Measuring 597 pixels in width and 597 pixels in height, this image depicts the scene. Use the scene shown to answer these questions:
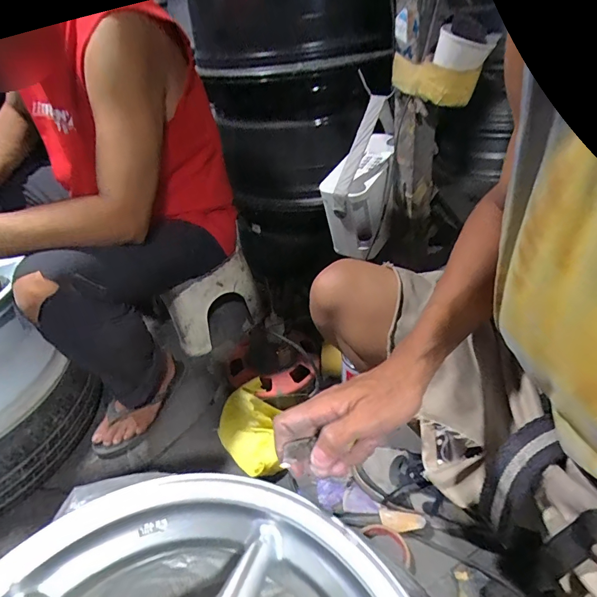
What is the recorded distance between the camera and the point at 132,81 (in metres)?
0.623

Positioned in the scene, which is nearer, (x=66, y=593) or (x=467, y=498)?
(x=66, y=593)

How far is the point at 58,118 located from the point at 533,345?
2.611 feet

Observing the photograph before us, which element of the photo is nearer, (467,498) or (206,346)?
(467,498)

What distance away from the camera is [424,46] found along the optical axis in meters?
0.610

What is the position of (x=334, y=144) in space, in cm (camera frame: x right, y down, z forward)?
(9.4, -40.9, 106.2)

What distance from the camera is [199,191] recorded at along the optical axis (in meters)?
0.784

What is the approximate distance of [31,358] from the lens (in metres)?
0.698

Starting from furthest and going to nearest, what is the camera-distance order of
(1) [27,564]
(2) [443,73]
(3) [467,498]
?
(2) [443,73] → (3) [467,498] → (1) [27,564]

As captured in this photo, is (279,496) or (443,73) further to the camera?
(443,73)

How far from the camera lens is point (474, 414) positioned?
18.37 inches

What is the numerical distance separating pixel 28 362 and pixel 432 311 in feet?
2.240

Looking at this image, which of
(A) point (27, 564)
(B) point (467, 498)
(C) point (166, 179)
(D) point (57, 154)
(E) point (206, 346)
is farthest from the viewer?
(E) point (206, 346)

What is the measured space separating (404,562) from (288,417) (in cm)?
42.9

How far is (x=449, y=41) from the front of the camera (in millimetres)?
580

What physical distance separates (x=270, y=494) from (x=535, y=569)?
0.474 metres

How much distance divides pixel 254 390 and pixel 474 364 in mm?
455

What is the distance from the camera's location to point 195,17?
1.101 m

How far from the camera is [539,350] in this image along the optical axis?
0.932ft

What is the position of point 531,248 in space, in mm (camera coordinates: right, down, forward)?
(156, -34, 269)

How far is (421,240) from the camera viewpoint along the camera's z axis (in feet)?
2.742

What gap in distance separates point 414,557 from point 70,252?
2.225ft

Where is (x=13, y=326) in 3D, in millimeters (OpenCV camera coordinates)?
(-464, 45, 652)
